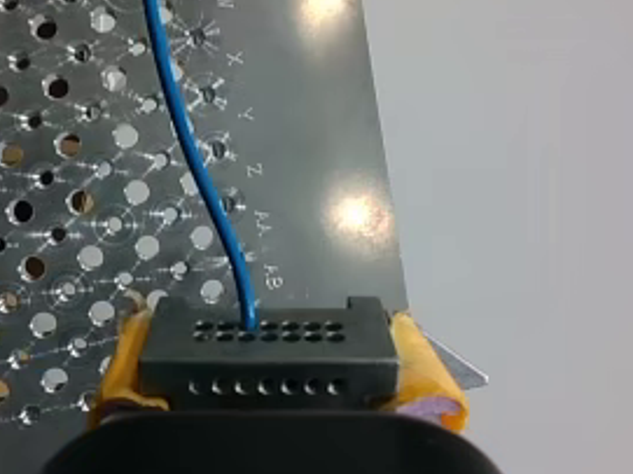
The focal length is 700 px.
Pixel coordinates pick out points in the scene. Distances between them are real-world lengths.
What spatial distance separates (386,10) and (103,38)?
0.109 metres

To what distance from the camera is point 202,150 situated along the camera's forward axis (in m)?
0.246

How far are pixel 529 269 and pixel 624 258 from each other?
4.3cm

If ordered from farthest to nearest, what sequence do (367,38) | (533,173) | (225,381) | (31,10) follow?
1. (533,173)
2. (367,38)
3. (31,10)
4. (225,381)

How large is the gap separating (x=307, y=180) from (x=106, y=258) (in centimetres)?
7.7

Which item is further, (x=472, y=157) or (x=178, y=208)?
(x=472, y=157)

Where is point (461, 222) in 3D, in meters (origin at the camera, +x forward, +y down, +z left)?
(0.289, -0.006, -0.058)

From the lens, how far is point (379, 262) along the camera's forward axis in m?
0.264

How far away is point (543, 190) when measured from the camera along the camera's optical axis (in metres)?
0.297

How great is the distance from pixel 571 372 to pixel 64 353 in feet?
0.671

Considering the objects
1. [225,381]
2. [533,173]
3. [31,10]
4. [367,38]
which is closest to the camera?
[225,381]

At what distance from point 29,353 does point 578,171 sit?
0.742 ft

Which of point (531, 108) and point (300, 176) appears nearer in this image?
point (300, 176)

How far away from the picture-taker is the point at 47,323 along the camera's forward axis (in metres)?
0.237

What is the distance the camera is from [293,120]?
254 mm

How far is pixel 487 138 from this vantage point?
290 mm

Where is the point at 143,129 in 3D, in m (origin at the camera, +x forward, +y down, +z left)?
(0.242, -0.038, 0.060)

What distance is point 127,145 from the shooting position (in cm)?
24.1

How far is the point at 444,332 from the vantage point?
0.290 metres

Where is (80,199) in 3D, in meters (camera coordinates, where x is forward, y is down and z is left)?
(0.238, -0.013, 0.082)

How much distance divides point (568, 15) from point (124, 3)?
0.177 m

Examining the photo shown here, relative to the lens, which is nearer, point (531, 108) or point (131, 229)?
point (131, 229)

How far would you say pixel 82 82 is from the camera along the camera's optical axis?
236 millimetres
